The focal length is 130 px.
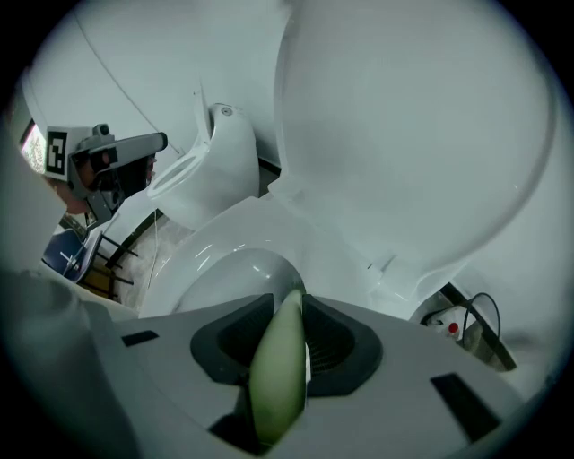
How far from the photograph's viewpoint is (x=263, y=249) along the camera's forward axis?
0.25 metres

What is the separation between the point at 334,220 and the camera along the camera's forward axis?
232mm

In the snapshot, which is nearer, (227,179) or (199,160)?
(199,160)

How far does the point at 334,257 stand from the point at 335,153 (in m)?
0.15

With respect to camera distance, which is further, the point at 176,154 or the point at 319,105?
the point at 176,154

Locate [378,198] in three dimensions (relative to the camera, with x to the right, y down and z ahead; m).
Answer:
(0.119, -0.040, 0.157)

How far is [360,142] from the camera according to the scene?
0.452 ft

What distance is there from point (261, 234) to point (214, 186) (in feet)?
1.64

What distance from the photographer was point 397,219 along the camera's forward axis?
0.472 feet

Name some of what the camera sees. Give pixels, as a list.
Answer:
- toilet brush [276,377]
- raised lid [412,134]

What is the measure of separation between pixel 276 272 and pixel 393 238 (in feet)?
0.85

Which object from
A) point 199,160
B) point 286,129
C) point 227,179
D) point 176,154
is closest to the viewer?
point 286,129

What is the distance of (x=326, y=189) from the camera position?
23.0cm

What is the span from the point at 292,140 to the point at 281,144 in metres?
0.03

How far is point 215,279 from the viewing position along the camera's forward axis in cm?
27.0

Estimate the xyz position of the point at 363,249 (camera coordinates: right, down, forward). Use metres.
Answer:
(0.120, 0.033, 0.197)

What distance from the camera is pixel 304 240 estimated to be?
219 millimetres

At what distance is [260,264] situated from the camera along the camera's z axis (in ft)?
0.99
